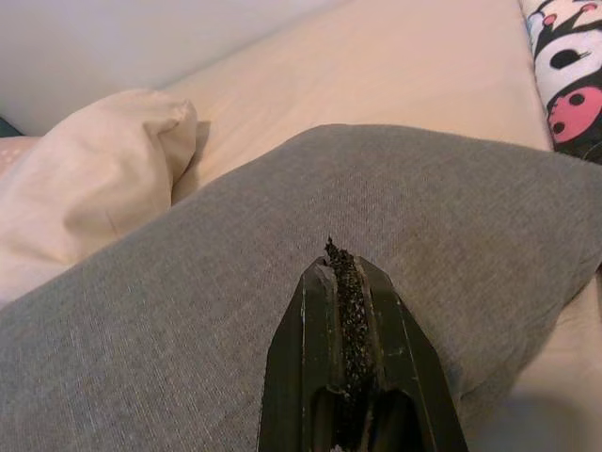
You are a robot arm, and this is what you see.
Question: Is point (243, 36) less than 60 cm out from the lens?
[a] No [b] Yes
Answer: [a]

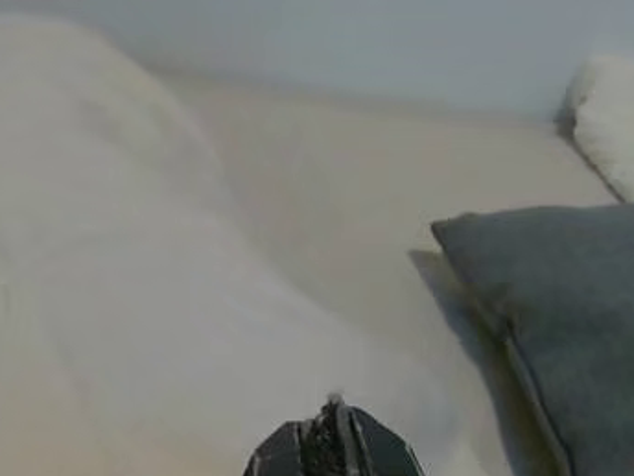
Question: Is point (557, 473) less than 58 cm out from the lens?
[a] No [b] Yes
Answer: [b]

